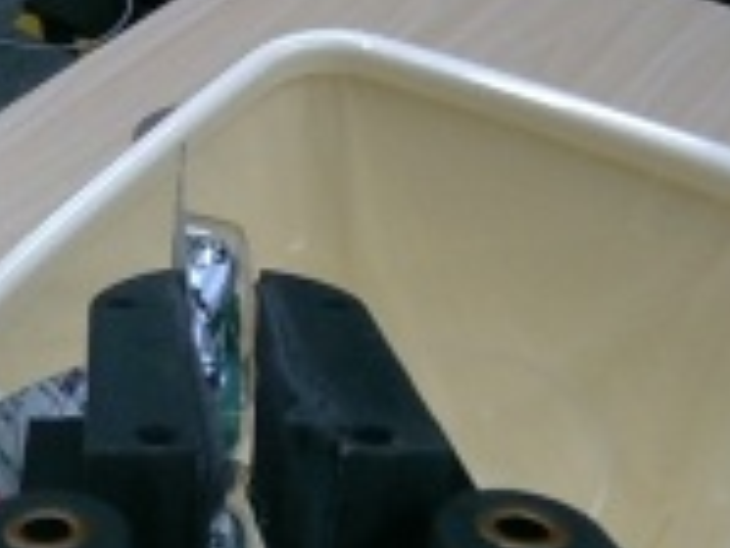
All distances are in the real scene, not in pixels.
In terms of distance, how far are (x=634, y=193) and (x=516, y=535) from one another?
205 mm

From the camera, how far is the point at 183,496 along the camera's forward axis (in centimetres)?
7.9

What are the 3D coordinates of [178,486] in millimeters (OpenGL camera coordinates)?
(-14, -16, -79)

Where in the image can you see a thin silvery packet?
(213, 296)

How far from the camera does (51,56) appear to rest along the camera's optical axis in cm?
160.3

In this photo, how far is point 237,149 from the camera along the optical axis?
28.4 cm

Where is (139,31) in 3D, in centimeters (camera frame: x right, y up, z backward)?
(-11.6, 12.6, -54.1)

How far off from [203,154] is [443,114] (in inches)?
2.47

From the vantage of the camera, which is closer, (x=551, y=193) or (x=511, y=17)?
(x=551, y=193)

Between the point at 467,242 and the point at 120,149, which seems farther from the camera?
the point at 120,149

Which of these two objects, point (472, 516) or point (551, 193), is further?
point (551, 193)

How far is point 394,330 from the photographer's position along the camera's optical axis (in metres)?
0.343

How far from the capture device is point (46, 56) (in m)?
1.602

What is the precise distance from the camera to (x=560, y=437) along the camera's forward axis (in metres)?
0.332

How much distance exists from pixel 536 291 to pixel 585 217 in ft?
0.097

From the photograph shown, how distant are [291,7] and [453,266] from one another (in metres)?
0.289

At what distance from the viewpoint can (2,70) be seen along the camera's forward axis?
5.143ft

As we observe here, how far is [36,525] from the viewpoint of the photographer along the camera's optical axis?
0.234ft
